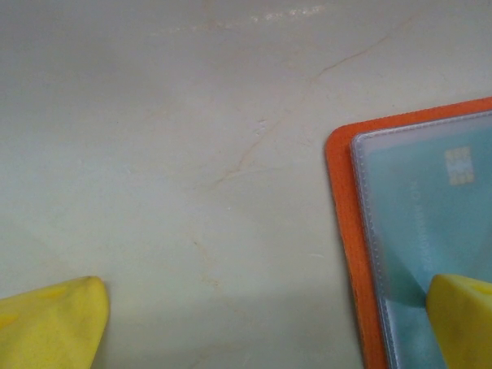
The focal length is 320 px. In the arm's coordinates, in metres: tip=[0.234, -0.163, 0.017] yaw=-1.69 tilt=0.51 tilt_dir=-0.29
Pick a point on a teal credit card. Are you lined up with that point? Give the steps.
Teal credit card: at (440, 192)
Going straight down, the gripper lands at: (264, 288)
Error right in the image ≈ 0.054 m
Error up in the image ≈ 0.029 m
Image right, in the arm's axes = (cos(yaw), sin(yaw)) = (cos(-1.69), sin(-1.69)) = (-0.119, -0.993)
Image up, in the arm's axes = (-sin(yaw), cos(yaw)) = (0.993, -0.119)
Move = error right · image right + error up · image up = 0.054 · (-0.119, -0.993) + 0.029 · (0.993, -0.119) = (0.022, -0.057) m
Goal = tip + move = (0.234, -0.163) + (0.022, -0.057) = (0.256, -0.220) m
Length of the move = √(0.022² + (-0.057)²) = 0.061 m
Lined up (within 0.02 m)? 0.061 ≥ 0.02, so no
